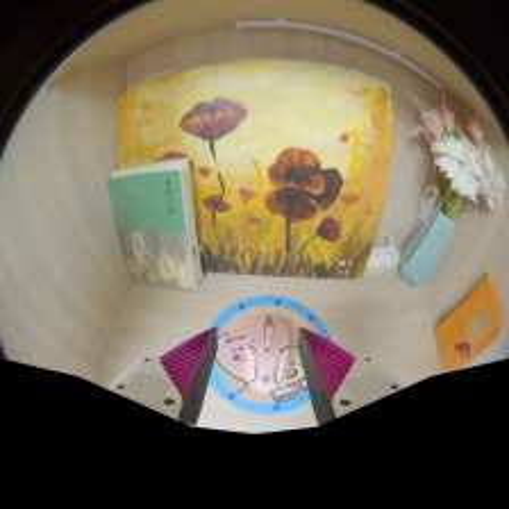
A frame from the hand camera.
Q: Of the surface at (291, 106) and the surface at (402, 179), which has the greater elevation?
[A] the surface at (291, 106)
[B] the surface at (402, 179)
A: [A] the surface at (291, 106)
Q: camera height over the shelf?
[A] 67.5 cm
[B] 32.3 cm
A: [B] 32.3 cm
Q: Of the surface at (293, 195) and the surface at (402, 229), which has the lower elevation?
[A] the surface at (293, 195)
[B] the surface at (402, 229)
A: [B] the surface at (402, 229)
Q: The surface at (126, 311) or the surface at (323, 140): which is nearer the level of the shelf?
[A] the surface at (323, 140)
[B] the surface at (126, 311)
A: [B] the surface at (126, 311)
